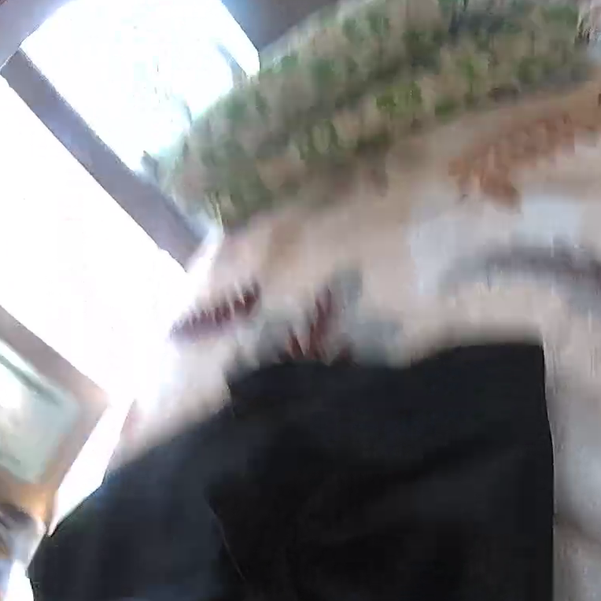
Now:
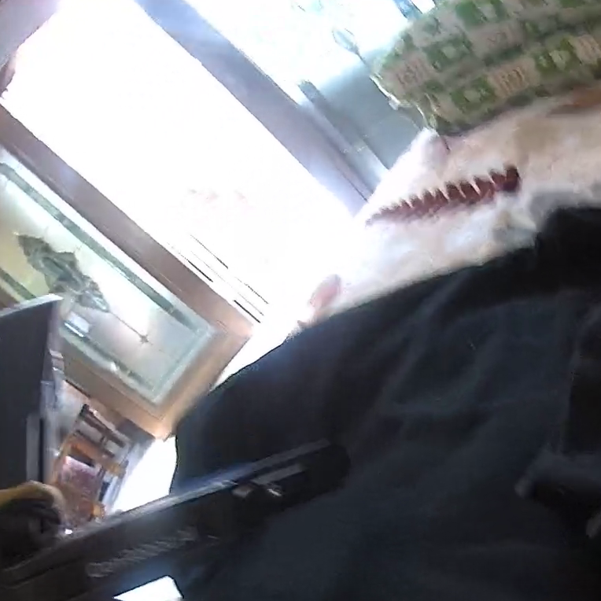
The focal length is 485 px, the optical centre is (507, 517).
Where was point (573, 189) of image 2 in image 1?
[291, 308]
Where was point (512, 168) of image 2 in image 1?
[257, 285]
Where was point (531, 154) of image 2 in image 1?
[275, 263]
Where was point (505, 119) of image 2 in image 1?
[275, 213]
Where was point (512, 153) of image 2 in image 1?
[261, 264]
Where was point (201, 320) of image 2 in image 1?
[63, 396]
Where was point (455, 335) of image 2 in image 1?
[181, 492]
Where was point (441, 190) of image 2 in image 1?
[210, 311]
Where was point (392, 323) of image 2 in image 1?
[145, 479]
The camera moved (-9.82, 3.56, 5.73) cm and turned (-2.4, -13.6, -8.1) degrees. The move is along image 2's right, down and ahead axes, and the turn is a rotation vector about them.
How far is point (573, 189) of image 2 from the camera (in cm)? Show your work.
In image 1: (291, 308)
Lens distortion: too large to triangulate
Depth by eye ≈ 25.2 cm
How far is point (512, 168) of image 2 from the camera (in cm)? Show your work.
In image 1: (257, 285)
Lens distortion: too large to triangulate
Depth by eye ≈ 29.9 cm
